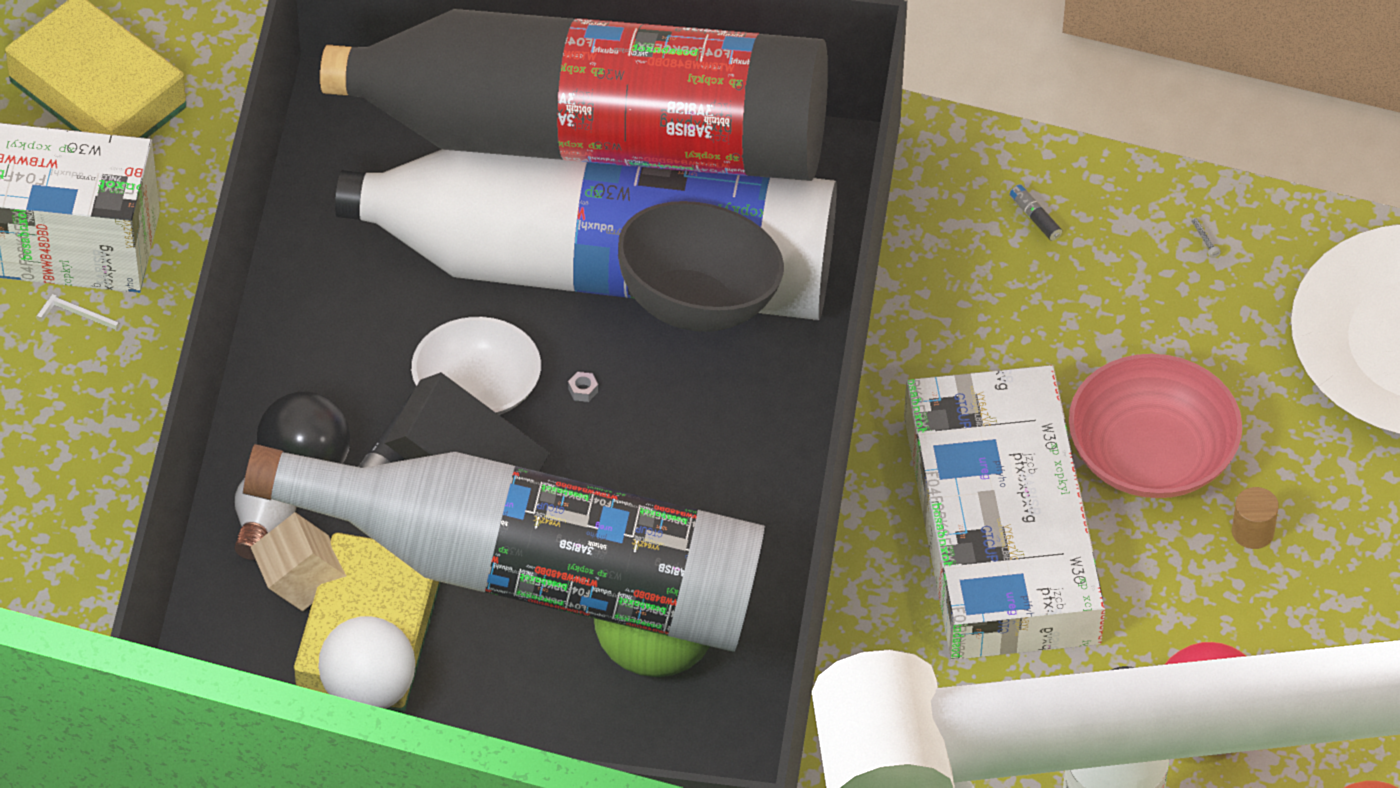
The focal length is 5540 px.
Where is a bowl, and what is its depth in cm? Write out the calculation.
Pixel: (481, 360)
Opposite edges: (422, 340), (536, 380)
Size in pixels = √((536 − 422)² + (380 − 340)²) = 121 px
Real size ≈ 7.6 cm
Distance = focal length × real size / size in pixels = 5540 × 7.6 / 121 = 348.0 cm
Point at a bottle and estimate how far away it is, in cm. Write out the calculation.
Pixel: (579, 218)
Opposite edges: (576, 291), (590, 162)
Size in pixels = √((590 − 576)² + (291 − 162)²) = 130 px
Real size ≈ 8.2 cm
Distance = focal length × real size / size in pixels = 5540 × 8.2 / 130 = 349.4 cm
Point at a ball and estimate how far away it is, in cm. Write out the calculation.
Pixel: (305, 427)
Opposite edges: (262, 415), (349, 432)
Size in pixels = √((349 − 262)² + (432 − 415)²) = 89 px
Real size ≈ 5.4 cm
Distance = focal length × real size / size in pixels = 5540 × 5.4 / 89 = 336.1 cm
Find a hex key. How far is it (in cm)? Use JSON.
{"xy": [75, 310], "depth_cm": 349.5}
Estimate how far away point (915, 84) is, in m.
4.613
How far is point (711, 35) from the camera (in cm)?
341.2
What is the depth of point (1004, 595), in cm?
332.8
